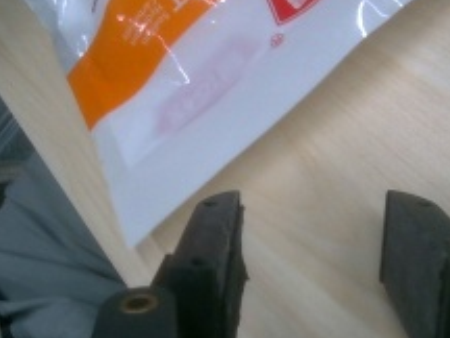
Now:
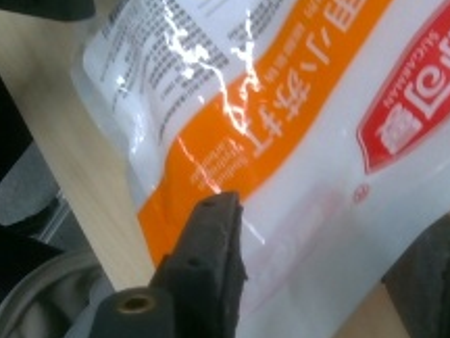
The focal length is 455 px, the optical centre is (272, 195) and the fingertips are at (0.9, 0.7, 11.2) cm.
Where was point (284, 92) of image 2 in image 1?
out of view
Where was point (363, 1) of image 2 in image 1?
out of view
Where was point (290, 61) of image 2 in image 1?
out of view
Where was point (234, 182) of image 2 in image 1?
[159, 34]
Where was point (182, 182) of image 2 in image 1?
[114, 40]
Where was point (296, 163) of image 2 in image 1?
[213, 17]
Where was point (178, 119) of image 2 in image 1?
out of view
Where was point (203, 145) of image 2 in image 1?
[131, 5]
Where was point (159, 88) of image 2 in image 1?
out of view
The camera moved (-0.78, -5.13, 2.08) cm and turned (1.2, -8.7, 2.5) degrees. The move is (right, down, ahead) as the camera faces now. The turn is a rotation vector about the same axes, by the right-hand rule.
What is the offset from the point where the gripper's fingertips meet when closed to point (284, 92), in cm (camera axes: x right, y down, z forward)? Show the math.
Same point in image 1: out of view, so can't triangulate
Depth by eye ≈ 14.2 cm
Right of the camera = (x − centre x) × depth ÷ focal length = (284 − 272) × 14.2 ÷ 455 = 0.4 cm
Down from the camera = (y − centre y) × depth ÷ focal length = (92 − 195) × 14.2 ÷ 455 = -3.2 cm
Offset = (right, down, depth) − fingertips = (0.4, -3.2, 14.2) − (0.9, 0.7, 11.2) = (-0.5, -3.9, 3.0) cm
Between the fingers? no
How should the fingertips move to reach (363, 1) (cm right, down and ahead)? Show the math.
Same point in image 1: out of view, so can't triangulate
Depth by eye ≈ 12.3 cm
Right of the camera = (x − centre x) × depth ÷ focal length = (363 − 272) × 12.3 ÷ 455 = 2.5 cm
Down from the camera = (y − centre y) × depth ÷ focal length = (1 − 195) × 12.3 ÷ 455 = -5.2 cm
Offset = (right, down, depth) − fingertips = (2.5, -5.2, 12.3) − (0.9, 0.7, 11.2) = (1.6, -5.9, 1.1) cm
Between the fingers? no
